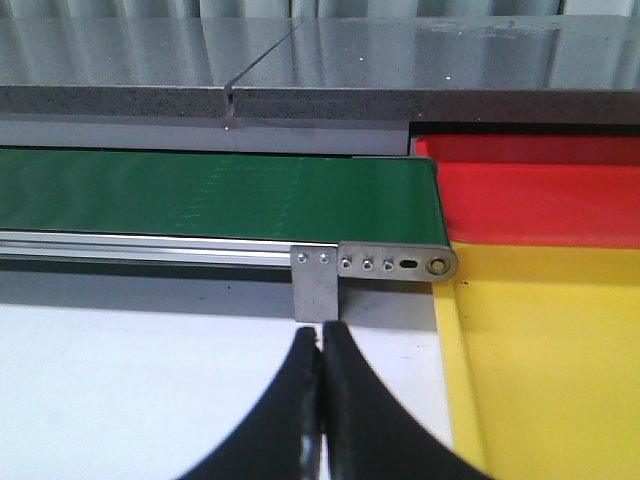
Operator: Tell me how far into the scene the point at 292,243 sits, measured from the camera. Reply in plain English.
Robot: Roughly 34.2 cm.
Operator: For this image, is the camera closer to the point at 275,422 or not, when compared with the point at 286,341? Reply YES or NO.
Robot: YES
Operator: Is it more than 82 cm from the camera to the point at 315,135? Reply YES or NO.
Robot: NO
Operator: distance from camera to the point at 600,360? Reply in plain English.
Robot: Maybe 32.8 cm.
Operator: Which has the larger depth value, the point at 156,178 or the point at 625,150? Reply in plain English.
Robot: the point at 625,150
